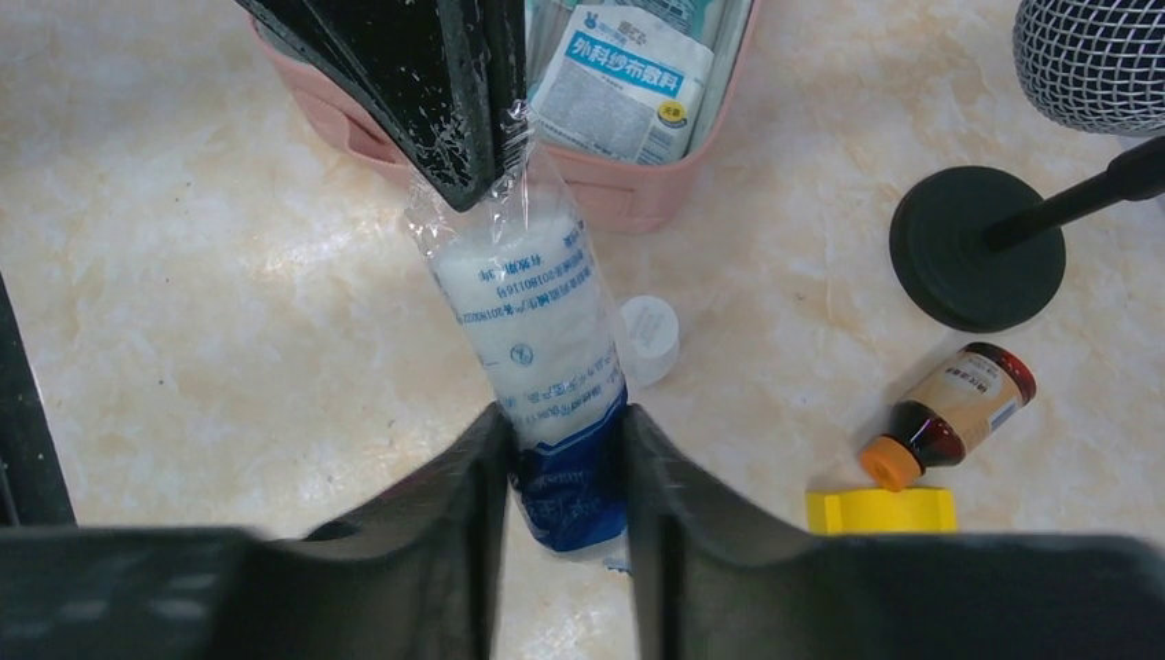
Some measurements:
The longest side of the brown bottle is approximately 10.3 cm.
